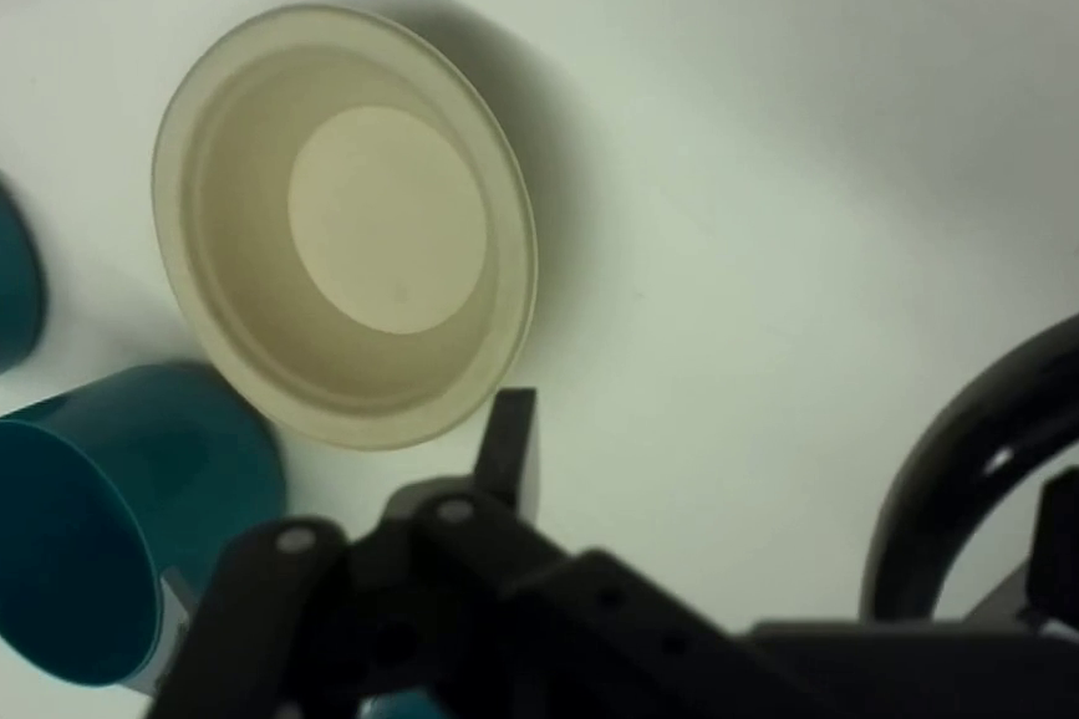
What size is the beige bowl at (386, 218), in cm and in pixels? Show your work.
True size ≈ 15.6 cm
Edge pixels: (244, 25), (446, 430)
Size in pixels = √((446 − 244)² + (430 − 25)²) = 453 px
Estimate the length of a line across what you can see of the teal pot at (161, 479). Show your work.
True size ≈ 12.2 cm
Edge pixels: (77, 388), (142, 693)
Size in pixels = √((142 − 77)² + (693 − 388)²) = 312 px
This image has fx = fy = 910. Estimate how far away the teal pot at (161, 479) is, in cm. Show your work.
Depth = focal length × true size / size in pixels = 910 × 12.2 / 312 = 35.6 cm
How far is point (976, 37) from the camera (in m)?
0.267
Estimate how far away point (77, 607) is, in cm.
39.8
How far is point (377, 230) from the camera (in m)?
0.357
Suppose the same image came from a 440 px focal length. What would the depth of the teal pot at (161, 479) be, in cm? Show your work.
Depth = focal length × true size / size in pixels = 440 × 12.2 / 312 = 17.2 cm
